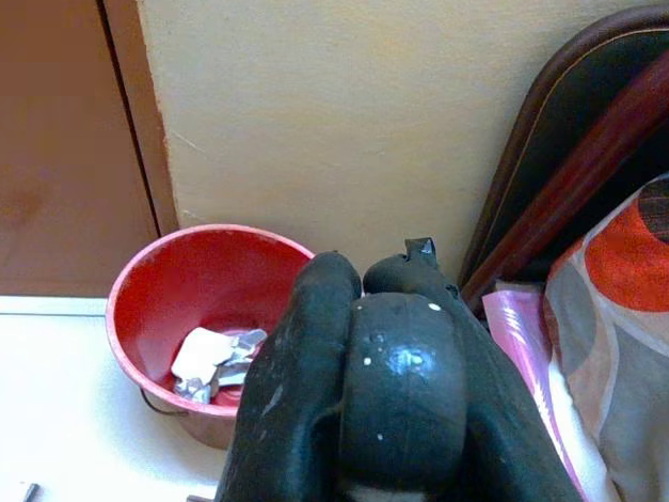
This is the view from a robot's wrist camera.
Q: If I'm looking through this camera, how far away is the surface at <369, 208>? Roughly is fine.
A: About 25 inches
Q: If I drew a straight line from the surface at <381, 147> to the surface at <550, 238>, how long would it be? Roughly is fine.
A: About 9 inches
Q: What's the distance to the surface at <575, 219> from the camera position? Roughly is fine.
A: About 19 inches
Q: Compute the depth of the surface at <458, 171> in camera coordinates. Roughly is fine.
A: About 23 inches
